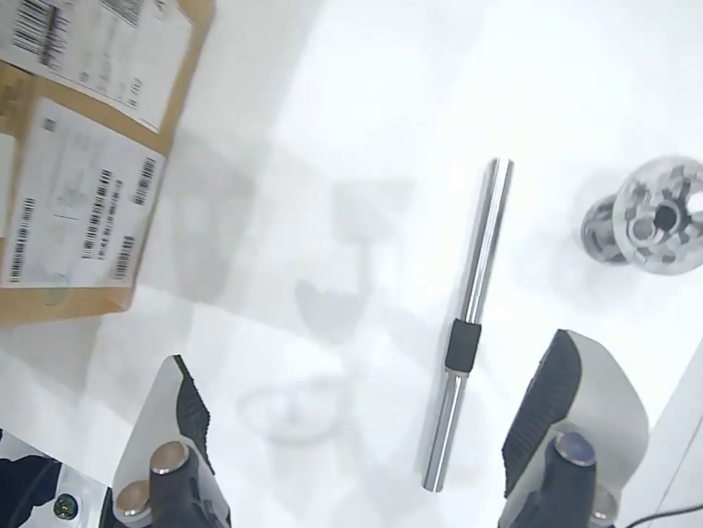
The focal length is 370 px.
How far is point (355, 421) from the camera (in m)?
0.272
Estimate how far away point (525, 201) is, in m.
0.238
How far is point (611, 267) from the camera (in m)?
0.235
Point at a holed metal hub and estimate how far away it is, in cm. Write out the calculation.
Pixel: (654, 227)
Opposite edges: (624, 180), (695, 268)
Span in the image = sqrt((695 - 624)^2 + (268 - 180)^2) = 113 px
Real span: about 6.0 cm
Depth = focal length * real span / span in the image = 370 * 6.0 / 113 = 19.6 cm
